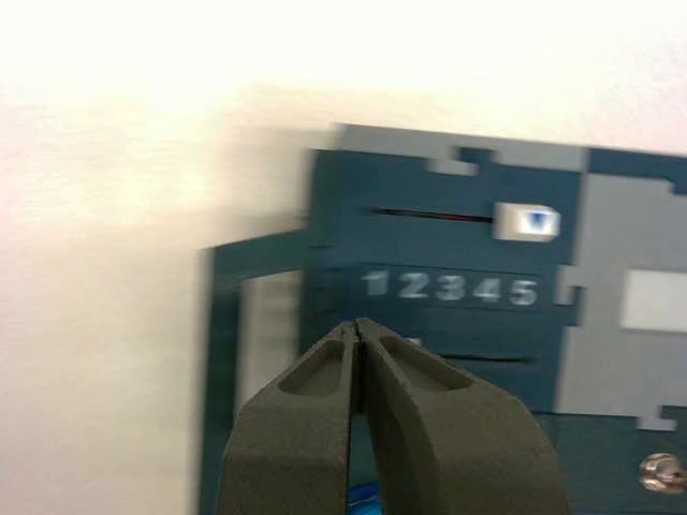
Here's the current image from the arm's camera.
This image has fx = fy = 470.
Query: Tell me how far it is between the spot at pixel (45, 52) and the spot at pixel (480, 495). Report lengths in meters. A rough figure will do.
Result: 0.29
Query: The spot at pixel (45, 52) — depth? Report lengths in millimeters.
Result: 245
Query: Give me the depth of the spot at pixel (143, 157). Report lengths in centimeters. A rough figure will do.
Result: 25
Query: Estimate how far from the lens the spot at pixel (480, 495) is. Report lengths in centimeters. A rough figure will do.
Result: 7
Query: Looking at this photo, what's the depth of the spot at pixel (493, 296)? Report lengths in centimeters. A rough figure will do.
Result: 19
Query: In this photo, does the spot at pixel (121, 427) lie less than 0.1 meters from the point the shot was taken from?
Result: nope
